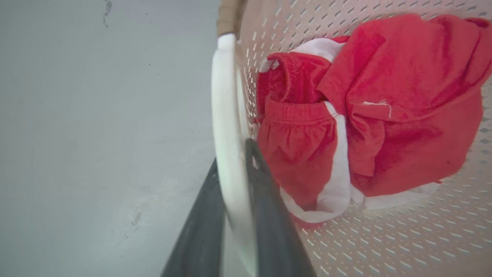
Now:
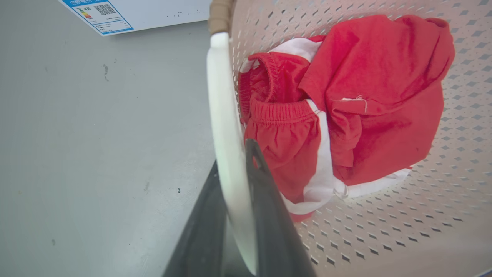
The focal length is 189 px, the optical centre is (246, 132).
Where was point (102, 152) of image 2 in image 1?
[111, 154]
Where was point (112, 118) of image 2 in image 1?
[128, 112]
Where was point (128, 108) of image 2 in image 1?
[149, 102]
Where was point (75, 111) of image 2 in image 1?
[85, 96]
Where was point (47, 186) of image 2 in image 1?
[45, 183]
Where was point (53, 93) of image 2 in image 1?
[62, 68]
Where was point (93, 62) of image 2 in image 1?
[113, 34]
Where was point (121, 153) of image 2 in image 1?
[133, 160]
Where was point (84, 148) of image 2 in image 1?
[90, 145]
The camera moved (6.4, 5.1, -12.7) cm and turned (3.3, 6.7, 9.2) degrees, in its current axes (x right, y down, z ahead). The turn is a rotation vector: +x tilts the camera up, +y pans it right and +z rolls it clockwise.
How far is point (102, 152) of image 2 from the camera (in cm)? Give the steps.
Match in image 1: (111, 154)
Lens distortion: small
Corrected for the turn = (111, 154) rotated by (-3.3, -6.7, -9.2) degrees = (79, 193)
Shift in y = 193 - 152 = 41 px
Pixels from centre = 193 - 132 = 61 px
Depth = (focal length * move down - pixels from centre * move ahead) / shift = (189 * 5.1 - 61 * (-12.7)) / 41 = (963.9 - (-774.7)) / 41 = 1738.6 / 41 = 42.4 cm
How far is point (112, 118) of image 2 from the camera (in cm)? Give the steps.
Match in image 1: (128, 112)
Lens distortion: small
Corrected for the turn = (128, 112) rotated by (-3.3, -6.7, -9.2) degrees = (94, 144)
Shift in y = 144 - 118 = 26 px
Pixels from centre = 144 - 132 = 12 px
Depth = (focal length * move down - pixels from centre * move ahead) / shift = (189 * 5.1 - 12 * (-12.7)) / 26 = (963.9 - (-152.4)) / 26 = 1116.3 / 26 = 42.9 cm
